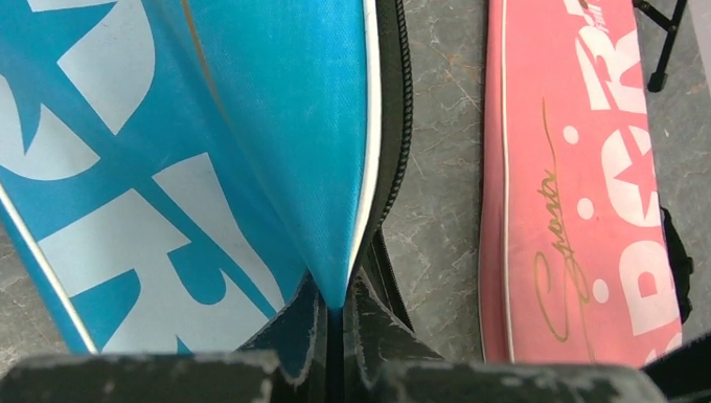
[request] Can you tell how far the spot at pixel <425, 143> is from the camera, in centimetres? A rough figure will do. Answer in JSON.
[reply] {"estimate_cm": 33}
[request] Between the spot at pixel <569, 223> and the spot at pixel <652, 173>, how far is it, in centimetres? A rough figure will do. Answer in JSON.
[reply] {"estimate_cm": 12}
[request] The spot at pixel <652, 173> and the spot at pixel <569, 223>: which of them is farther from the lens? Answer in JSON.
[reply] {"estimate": "spot at pixel <652, 173>"}
